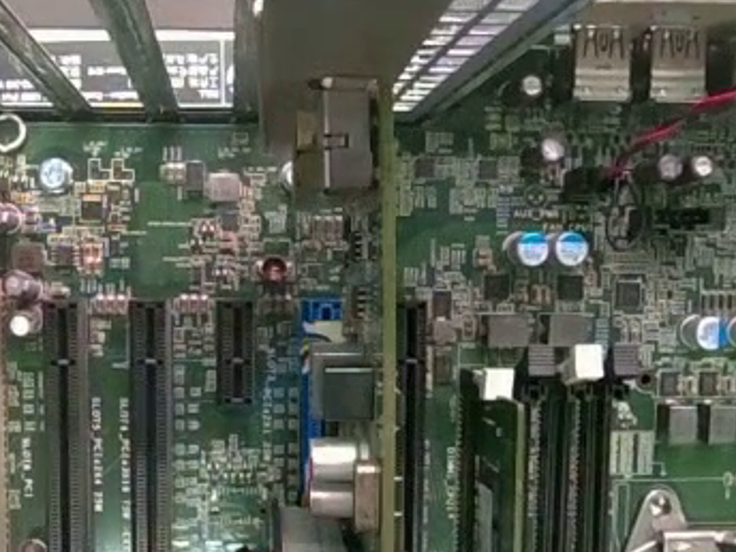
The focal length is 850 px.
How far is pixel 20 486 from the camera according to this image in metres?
0.193

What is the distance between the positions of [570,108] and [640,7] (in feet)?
0.099

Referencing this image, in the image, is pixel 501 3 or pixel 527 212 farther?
pixel 527 212

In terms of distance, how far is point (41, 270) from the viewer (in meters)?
0.196

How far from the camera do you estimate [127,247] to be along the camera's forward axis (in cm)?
19.9

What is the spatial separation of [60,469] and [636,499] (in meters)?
0.145

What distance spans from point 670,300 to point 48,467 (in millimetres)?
160

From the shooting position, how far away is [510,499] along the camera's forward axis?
0.608 ft

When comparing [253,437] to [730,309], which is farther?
[730,309]

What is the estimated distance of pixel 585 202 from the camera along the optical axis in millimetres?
217

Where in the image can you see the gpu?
(381, 343)

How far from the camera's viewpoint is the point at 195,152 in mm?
202

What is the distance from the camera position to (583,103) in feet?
0.669

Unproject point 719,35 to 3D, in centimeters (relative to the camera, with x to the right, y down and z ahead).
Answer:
(7.9, -5.4, 20.4)

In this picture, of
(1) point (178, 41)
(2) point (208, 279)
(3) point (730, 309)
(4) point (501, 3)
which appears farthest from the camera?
(3) point (730, 309)

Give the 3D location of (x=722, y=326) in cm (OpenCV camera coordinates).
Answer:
(8.6, 1.3, 21.5)

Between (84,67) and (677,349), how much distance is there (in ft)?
0.516

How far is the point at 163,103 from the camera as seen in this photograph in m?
0.189
